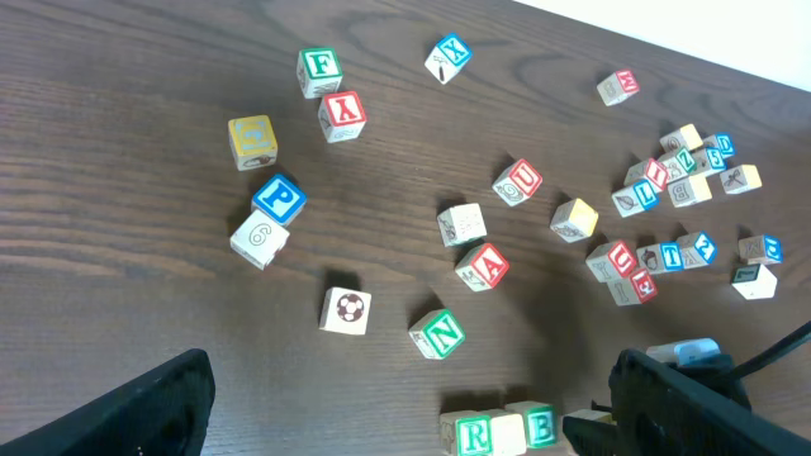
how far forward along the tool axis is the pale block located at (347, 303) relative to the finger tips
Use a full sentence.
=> Along the gripper's pointing direction, the pale block located at (347, 303) lies ahead of the fingertips by 0.178 metres.
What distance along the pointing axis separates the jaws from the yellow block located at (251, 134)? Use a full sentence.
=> Looking down the gripper's axis, the fingertips are behind the yellow block located at (251, 134) by 0.240 metres.
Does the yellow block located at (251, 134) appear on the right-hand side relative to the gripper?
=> No
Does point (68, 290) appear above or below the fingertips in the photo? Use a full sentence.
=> Point (68, 290) appears above the fingertips in the photo.
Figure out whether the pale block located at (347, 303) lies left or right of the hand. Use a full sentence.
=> The pale block located at (347, 303) lies to the gripper's left.
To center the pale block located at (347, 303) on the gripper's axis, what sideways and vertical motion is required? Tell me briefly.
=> Go 0.045 metres to the left and 0.111 metres down.
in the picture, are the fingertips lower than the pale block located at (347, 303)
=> Yes.
